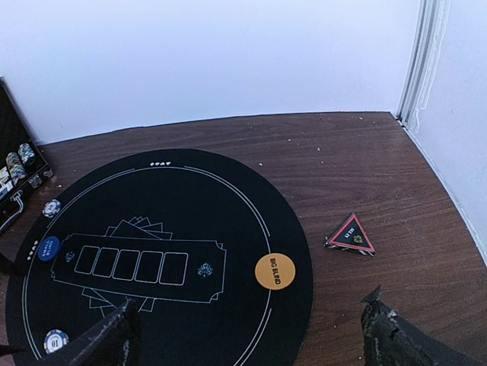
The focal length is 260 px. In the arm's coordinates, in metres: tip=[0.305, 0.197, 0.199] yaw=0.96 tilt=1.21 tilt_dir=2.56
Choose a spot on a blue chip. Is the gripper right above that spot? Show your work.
Blue chip: at (48, 249)
Going straight down, the gripper lands at: (267, 361)
Offset right in the picture ~ -0.346 m
Offset up in the picture ~ 0.126 m
Picture right, in the arm's axes = (cos(yaw), sin(yaw)) = (cos(0.96), sin(0.96)) = (0.574, 0.819)
Picture up, in the arm's axes = (-sin(yaw), cos(yaw)) = (-0.819, 0.574)
Move = offset right * picture right + offset up * picture up = -0.346 * (0.574, 0.819) + 0.126 * (-0.819, 0.574) = (-0.302, -0.211) m
Goal = tip + move = (0.305, 0.197) + (-0.302, -0.211) = (0.003, -0.014) m
Distance to move = sqrt((-0.302)**2 + (-0.211)**2) = 0.368 m
Lined up (within 0.02 m)? 0.368 >= 0.02, so no
